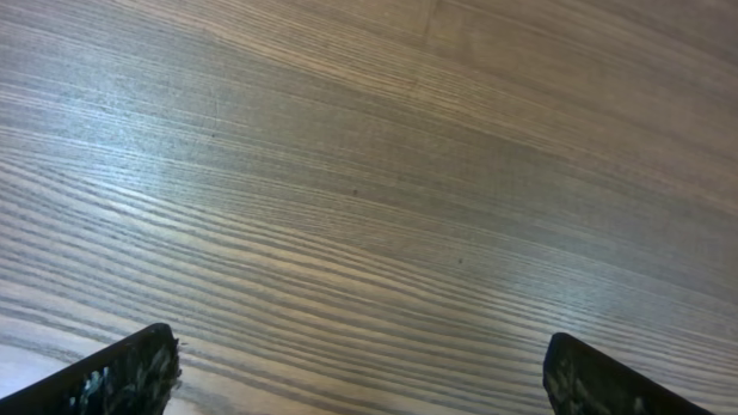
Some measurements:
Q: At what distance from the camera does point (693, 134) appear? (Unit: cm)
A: 37.0 cm
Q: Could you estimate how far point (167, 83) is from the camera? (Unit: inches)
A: 10.8 in
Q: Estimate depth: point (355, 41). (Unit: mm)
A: 309 mm
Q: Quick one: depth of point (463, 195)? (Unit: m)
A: 0.312 m
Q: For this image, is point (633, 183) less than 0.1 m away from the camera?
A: no
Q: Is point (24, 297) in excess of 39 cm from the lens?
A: no
